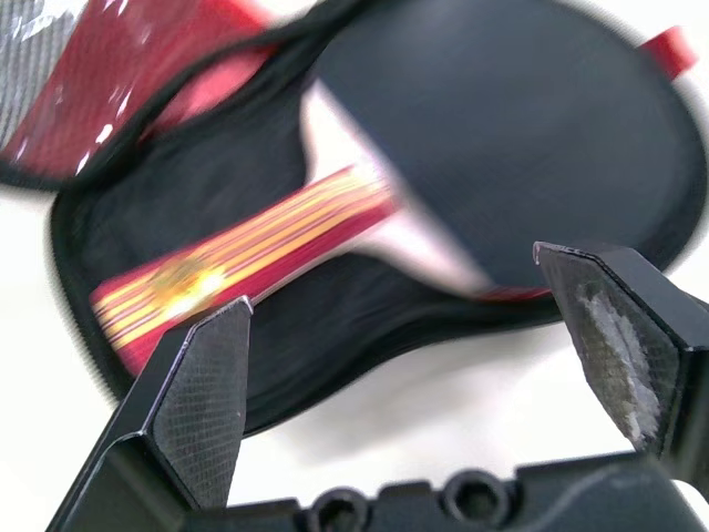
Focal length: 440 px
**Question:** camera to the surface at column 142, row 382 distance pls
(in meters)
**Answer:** 0.068 meters

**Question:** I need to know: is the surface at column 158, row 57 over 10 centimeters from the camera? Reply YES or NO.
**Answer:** YES

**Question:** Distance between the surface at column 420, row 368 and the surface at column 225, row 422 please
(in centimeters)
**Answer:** 8.6 centimeters

